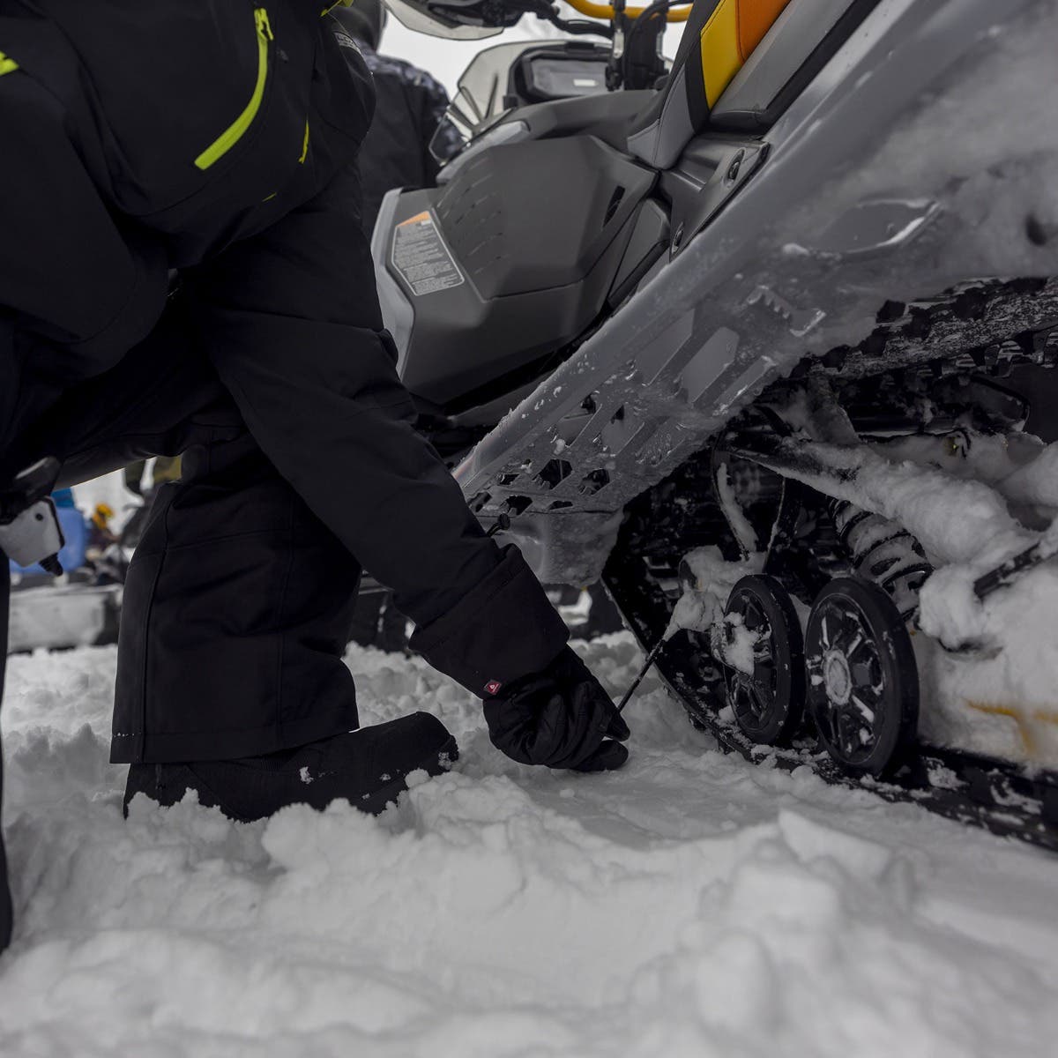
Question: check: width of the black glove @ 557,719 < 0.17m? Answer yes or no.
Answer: yes

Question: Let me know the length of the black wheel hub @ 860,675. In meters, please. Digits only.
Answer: 0.18

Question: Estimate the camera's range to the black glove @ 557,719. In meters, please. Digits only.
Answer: 1.27

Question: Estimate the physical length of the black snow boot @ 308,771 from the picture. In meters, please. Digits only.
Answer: 0.32

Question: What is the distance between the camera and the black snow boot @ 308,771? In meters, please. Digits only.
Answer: 1.23

